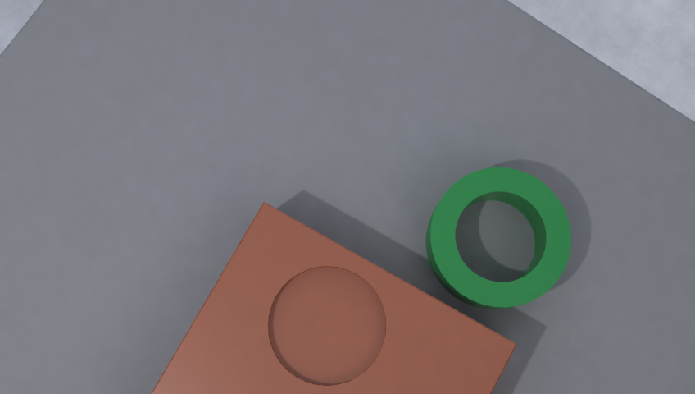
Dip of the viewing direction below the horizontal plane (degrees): 80 degrees
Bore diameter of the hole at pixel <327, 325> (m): 0.040 m
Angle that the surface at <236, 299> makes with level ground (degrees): 0 degrees
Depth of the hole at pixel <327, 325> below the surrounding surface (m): 0.003 m
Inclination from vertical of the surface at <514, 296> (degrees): 90 degrees
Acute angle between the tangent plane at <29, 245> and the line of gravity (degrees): 90 degrees
